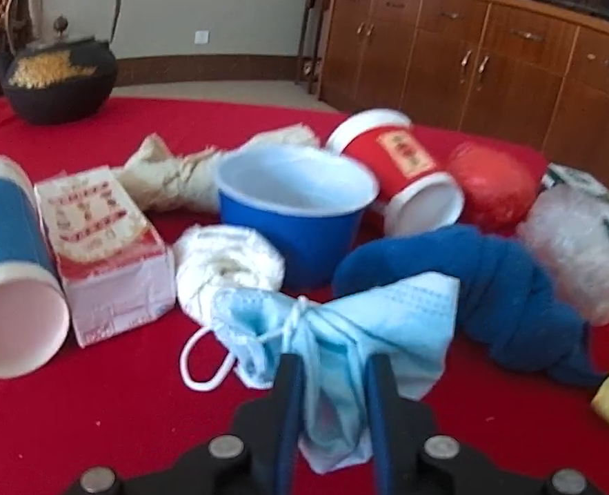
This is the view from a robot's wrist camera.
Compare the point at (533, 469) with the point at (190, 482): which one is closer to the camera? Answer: The point at (190, 482)
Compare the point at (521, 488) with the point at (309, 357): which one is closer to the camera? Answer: The point at (521, 488)
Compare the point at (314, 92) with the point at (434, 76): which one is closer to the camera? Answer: The point at (434, 76)
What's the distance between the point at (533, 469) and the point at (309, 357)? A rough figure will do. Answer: 10 cm
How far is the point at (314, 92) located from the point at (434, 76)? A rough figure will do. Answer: 107 cm
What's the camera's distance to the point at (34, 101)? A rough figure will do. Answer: 37 cm
